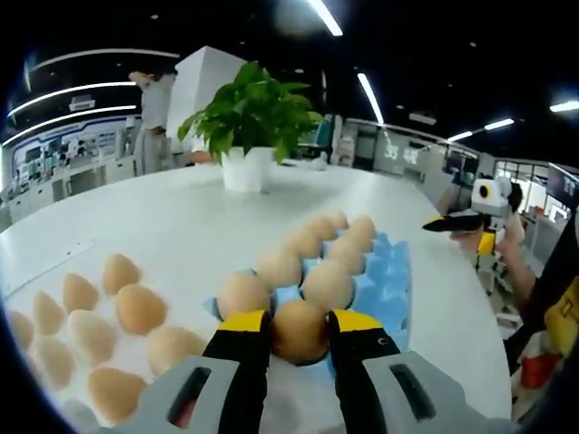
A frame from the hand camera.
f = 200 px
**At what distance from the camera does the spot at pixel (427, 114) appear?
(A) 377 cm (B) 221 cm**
A

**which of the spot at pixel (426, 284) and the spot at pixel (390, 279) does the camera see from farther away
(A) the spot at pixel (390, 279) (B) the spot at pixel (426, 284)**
B

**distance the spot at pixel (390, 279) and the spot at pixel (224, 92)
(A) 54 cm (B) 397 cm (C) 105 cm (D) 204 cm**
A

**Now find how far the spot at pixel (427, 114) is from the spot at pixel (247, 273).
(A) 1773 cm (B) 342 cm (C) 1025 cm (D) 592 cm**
D

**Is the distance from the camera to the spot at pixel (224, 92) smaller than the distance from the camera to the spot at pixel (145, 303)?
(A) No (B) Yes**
A

